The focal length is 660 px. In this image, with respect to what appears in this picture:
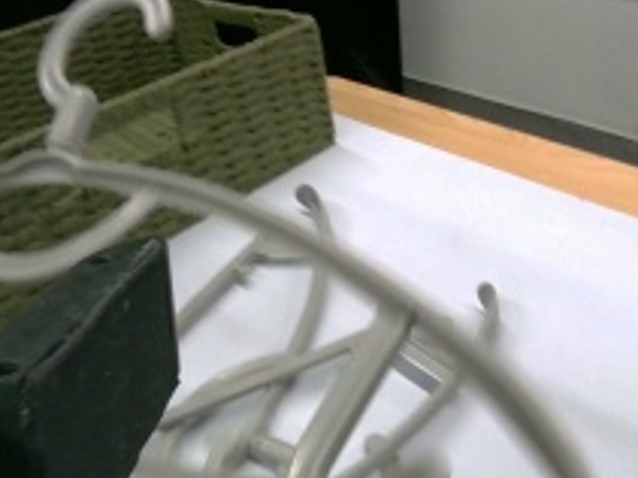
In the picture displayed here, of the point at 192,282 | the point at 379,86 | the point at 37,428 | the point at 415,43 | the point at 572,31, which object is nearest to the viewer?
the point at 37,428

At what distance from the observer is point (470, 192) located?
51.6cm

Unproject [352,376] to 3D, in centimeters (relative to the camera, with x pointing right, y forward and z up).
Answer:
(2.0, 37.0, -7.7)

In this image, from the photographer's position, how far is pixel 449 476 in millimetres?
318

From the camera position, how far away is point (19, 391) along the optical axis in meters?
0.07

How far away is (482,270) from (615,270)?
87 millimetres

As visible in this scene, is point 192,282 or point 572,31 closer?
point 192,282

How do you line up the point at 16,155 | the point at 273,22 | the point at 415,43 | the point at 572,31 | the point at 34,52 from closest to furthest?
the point at 16,155, the point at 273,22, the point at 34,52, the point at 572,31, the point at 415,43

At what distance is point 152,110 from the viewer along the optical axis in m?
0.49

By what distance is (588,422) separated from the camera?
33.2 cm

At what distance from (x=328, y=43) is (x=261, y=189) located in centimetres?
115.0

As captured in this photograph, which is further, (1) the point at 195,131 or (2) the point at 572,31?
(2) the point at 572,31

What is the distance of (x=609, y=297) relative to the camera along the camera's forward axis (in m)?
0.40

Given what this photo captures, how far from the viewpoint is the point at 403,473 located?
0.32m

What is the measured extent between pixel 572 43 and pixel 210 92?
1254 mm

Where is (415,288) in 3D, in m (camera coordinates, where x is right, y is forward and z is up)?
(0.065, 0.436, -0.033)

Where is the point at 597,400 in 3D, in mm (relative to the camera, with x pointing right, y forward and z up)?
(149, 341, -87)

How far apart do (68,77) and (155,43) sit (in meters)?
0.10

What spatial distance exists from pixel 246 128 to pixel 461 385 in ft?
0.93

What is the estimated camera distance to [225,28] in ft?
2.25

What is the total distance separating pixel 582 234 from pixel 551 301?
7.4 centimetres

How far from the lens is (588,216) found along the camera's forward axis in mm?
466

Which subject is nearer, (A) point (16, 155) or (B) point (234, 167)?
(A) point (16, 155)
